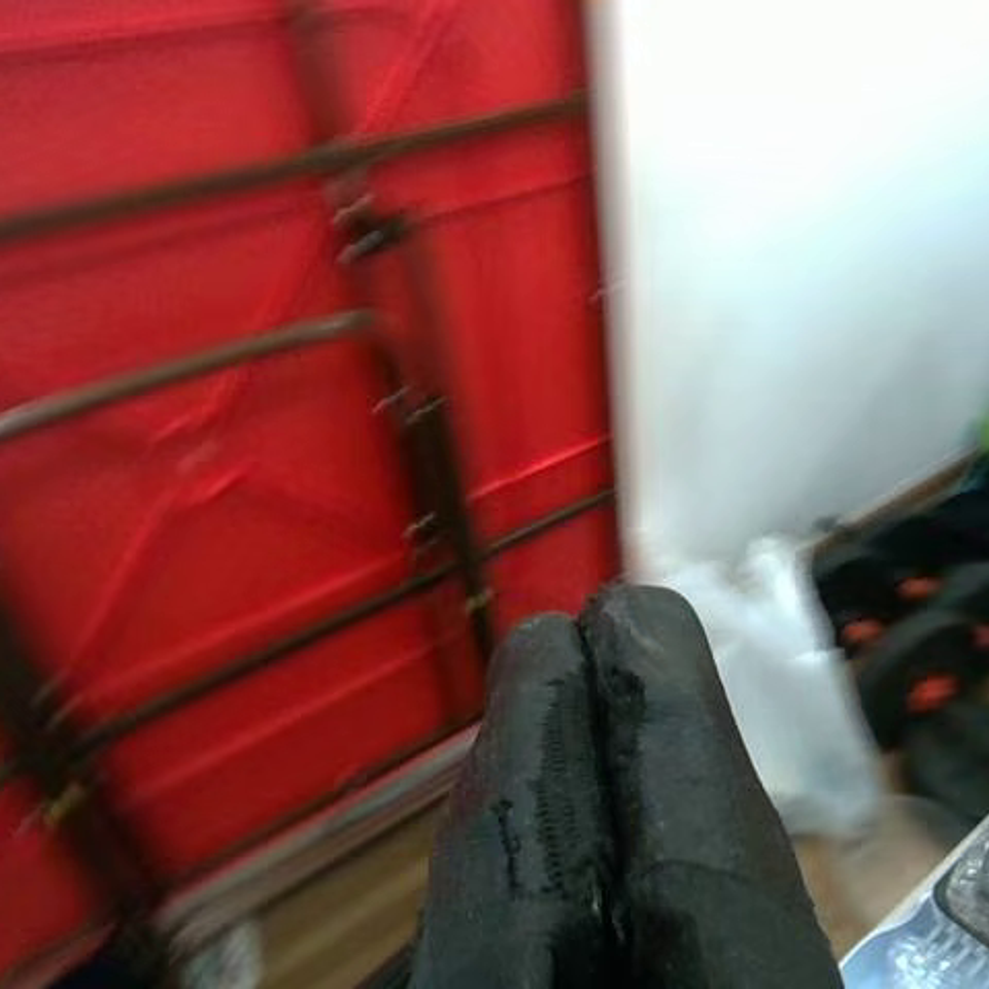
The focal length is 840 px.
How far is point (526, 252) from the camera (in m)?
0.759
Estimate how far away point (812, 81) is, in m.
0.934
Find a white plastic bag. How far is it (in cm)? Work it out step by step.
Pixel: (790, 691)
Endpoints: (731, 573), (862, 828)
Apparent size = √((862 − 731)² + (828 − 573)²) = 287 px
Real size ≈ 32.4 cm
Depth = focal length × real size ÷ apparent size = 840 × 32.4 ÷ 287 = 94.8 cm
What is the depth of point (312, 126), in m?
0.602
